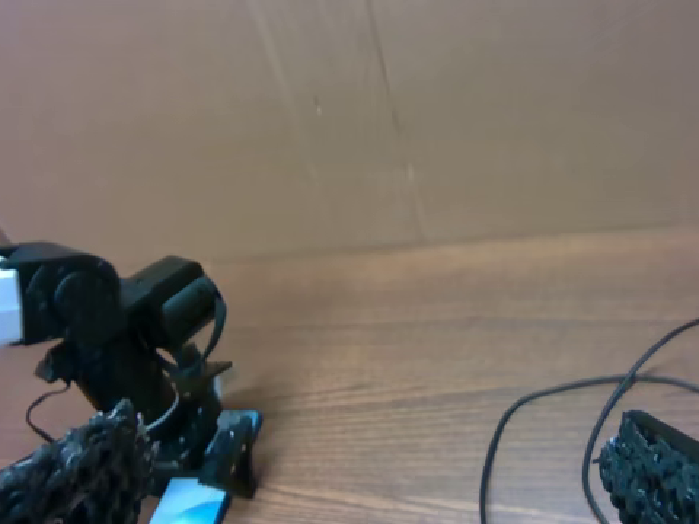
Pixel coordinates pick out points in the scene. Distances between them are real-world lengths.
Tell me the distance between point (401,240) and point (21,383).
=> Roughly 24.1in in a straight line.
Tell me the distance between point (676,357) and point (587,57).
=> Roughly 13.1in in a straight line.
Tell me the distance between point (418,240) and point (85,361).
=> Roughly 18.6in in a straight line.
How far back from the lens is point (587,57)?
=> Its depth is about 19.6in.
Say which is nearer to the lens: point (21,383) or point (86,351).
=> Going with point (86,351).
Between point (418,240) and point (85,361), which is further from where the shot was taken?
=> Point (418,240) is further away.
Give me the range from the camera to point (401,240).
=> Somewhere near 28.5in.
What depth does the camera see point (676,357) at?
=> Around 17.3in.
